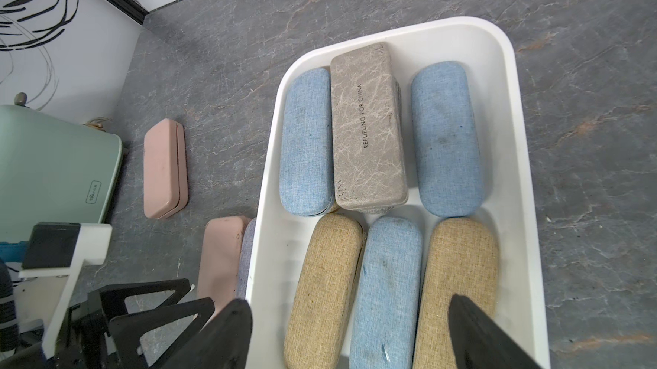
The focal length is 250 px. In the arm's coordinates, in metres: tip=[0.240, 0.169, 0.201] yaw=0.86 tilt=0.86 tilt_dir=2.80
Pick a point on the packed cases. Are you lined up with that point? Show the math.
Packed cases: at (370, 127)
Going straight down, the gripper lands at: (414, 280)
Error right in the picture ≈ -0.027 m
Error up in the picture ≈ 0.131 m
Picture right, in the arm's axes = (cos(yaw), sin(yaw)) = (cos(0.86), sin(0.86)) = (0.652, 0.758)
Picture up, in the arm's axes = (-sin(yaw), cos(yaw)) = (-0.758, 0.652)
Move = error right × picture right + error up × picture up = -0.027 × (0.652, 0.758) + 0.131 × (-0.758, 0.652) = (-0.117, 0.065) m
Target = tip + move = (0.240, 0.169) + (-0.117, 0.065) = (0.123, 0.234) m
Distance to move = √((-0.117)² + 0.065²) = 0.134 m
Lined up (within 0.02 m)? 0.134 ≥ 0.02, so no
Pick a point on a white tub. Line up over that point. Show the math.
White tub: at (517, 178)
Going straight down, the gripper lands at: (414, 280)
Error right in the picture ≈ 0.088 m
Error up in the picture ≈ 0.073 m
Picture right, in the arm's axes = (cos(yaw), sin(yaw)) = (cos(0.86), sin(0.86)) = (0.652, 0.758)
Picture up, in the arm's axes = (-sin(yaw), cos(yaw)) = (-0.758, 0.652)
Move = error right × picture right + error up × picture up = 0.088 × (0.652, 0.758) + 0.073 × (-0.758, 0.652) = (0.002, 0.114) m
Target = tip + move = (0.240, 0.169) + (0.002, 0.114) = (0.242, 0.283) m
Distance to move = √(0.002² + 0.114²) = 0.114 m
Lined up before moving (within 0.02 m)? 0.114 ≥ 0.02, so no
